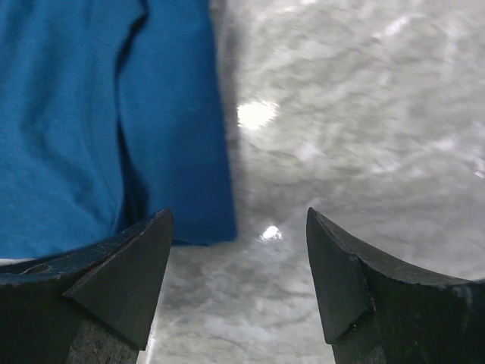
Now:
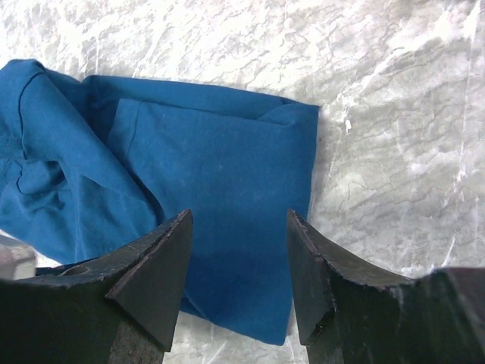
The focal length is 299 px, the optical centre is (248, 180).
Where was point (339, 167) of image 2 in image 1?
[455, 220]
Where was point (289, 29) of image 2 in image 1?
[418, 12]
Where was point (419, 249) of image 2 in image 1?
out of view
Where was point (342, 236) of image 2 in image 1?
hidden
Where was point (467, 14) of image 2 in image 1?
out of view
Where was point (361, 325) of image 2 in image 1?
on the gripper
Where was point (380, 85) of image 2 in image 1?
out of view
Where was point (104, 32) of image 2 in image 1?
out of view
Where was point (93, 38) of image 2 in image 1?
out of view
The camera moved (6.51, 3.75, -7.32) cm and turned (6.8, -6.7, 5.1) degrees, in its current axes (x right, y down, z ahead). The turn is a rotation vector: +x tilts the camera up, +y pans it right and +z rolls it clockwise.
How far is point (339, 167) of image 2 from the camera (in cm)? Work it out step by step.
Same point in image 1: (455, 220)
Lens distortion: small
With the camera's turn undone = (455, 220) rotated by (-6.8, 6.7, -5.1) degrees = (522, 240)
Shift in x = 522 − 339 = 183 px
Pixels from centre = 522 − 248 = 274 px
Depth = (focal length × move right − pixels from centre × move ahead) / shift = (299 × 6.51 − 274 × (-7.32)) / 183 = (1946.49 − (-2005.68)) / 183 = 3952.17 / 183 = 21.6 cm
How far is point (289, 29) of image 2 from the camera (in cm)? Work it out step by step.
Same point in image 1: (418, 12)
Lens distortion: small
With the camera's turn undone = (418, 12) rotated by (-6.8, 6.7, -5.1) degrees = (440, 30)
Shift in x = 440 − 289 = 151 px
Pixels from centre = 440 − 248 = 192 px
Depth = (focal length × move right − pixels from centre × move ahead) / shift = (299 × 6.51 − 192 × (-7.32)) / 151 = (1946.49 − (-1405.44)) / 151 = 3351.93 / 151 = 22.2 cm
